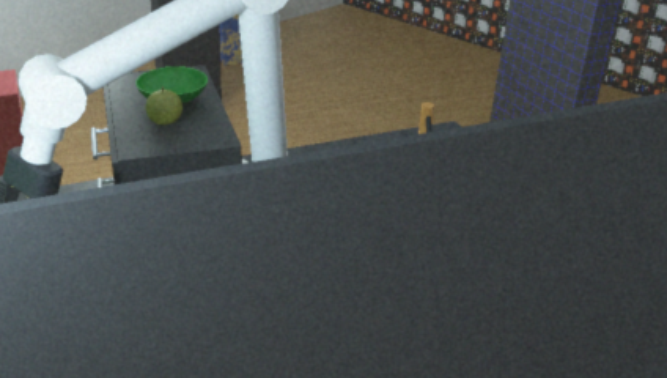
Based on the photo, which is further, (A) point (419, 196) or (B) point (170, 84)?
(B) point (170, 84)

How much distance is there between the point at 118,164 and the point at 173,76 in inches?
13.38

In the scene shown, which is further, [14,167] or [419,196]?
[14,167]

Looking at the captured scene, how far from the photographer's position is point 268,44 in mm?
1112

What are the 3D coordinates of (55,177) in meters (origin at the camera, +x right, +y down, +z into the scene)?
(-0.410, -0.016, 1.031)

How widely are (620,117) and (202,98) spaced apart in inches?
31.94

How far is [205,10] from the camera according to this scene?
1032 millimetres

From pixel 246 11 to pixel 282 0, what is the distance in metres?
0.06

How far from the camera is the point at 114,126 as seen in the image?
136.7 cm

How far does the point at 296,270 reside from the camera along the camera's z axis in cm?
94.0

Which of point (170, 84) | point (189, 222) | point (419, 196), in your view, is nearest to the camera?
point (189, 222)

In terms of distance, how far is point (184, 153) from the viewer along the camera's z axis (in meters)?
1.29

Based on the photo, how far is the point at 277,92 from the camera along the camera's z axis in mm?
1166

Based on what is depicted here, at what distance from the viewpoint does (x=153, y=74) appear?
1.51 metres

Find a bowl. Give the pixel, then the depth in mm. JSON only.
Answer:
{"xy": [173, 82], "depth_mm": 1529}

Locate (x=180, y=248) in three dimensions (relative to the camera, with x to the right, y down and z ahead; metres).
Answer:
(-0.182, 0.070, 0.849)

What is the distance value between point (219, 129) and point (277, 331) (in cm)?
51.8

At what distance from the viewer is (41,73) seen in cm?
96.2
